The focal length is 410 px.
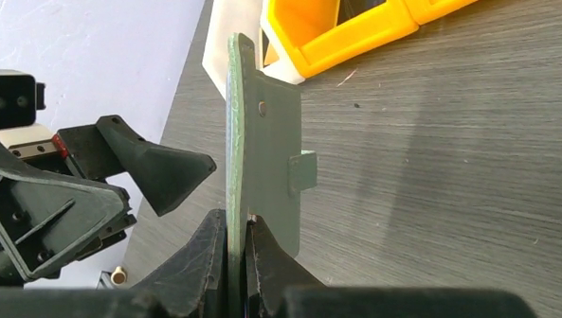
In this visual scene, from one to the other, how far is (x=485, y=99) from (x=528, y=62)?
3.1 centimetres

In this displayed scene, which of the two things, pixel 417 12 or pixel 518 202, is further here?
pixel 417 12

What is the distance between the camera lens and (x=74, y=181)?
8.88 inches

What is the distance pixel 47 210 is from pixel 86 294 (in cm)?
23.8

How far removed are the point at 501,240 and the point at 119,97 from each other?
68.0 cm

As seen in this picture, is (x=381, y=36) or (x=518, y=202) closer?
(x=518, y=202)

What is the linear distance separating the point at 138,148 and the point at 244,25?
24.5 centimetres

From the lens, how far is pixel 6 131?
29.0 centimetres

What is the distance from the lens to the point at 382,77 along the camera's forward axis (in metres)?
0.36

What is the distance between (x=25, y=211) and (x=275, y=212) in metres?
0.17

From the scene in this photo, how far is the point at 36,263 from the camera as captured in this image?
23.0 cm

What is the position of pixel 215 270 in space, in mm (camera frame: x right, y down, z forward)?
(-15, 26, 93)

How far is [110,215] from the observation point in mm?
218

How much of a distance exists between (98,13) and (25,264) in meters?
0.61

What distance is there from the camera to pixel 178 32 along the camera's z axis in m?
0.80

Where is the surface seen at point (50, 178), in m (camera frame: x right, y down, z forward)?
(-0.135, 0.011, 0.228)

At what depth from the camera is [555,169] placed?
241 millimetres

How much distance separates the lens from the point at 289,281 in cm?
8.5

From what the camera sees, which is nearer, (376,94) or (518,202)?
(518,202)

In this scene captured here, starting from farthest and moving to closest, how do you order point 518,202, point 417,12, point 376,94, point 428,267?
point 376,94 > point 417,12 > point 428,267 > point 518,202

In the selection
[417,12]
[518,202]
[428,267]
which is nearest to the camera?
[518,202]

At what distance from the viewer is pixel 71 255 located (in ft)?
0.75

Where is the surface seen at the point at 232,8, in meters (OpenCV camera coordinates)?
(-0.059, -0.181, 0.495)
